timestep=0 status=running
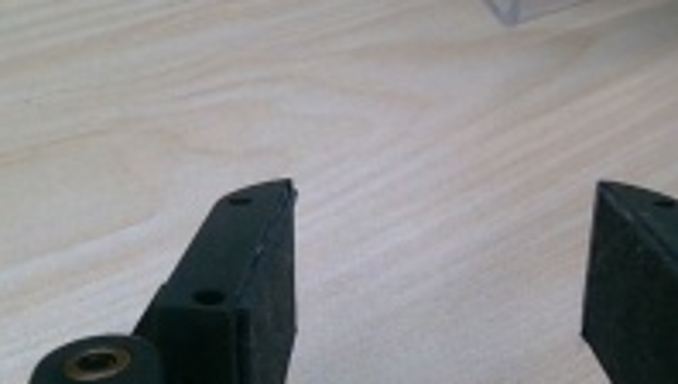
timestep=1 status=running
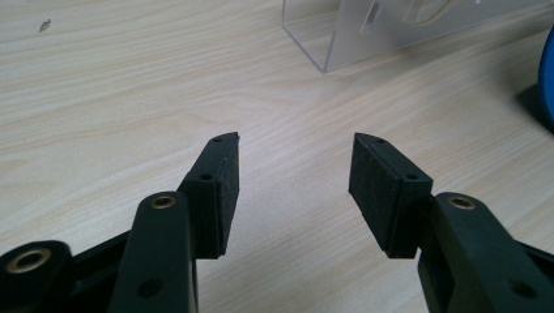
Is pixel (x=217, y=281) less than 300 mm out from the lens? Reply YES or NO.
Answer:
YES.
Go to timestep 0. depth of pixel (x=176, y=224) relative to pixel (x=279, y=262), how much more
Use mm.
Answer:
Roughly 67 mm.
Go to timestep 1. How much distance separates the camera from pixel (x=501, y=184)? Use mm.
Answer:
Roughly 170 mm.
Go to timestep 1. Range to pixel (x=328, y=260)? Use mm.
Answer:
Roughly 136 mm.
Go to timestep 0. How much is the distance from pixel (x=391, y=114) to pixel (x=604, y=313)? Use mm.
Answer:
Roughly 95 mm.
